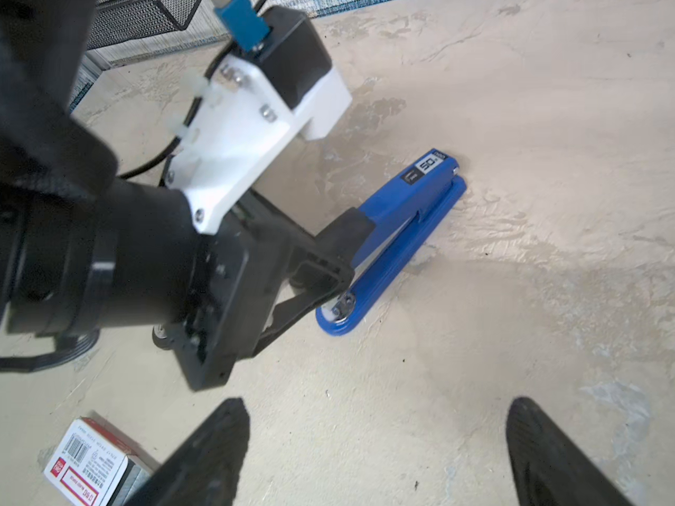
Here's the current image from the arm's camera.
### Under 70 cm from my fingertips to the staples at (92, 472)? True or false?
true

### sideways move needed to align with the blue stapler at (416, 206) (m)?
right by 0.031 m

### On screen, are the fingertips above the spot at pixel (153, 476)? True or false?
true

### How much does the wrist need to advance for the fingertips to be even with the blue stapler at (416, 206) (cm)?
16.9 cm

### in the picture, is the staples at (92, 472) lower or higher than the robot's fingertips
lower

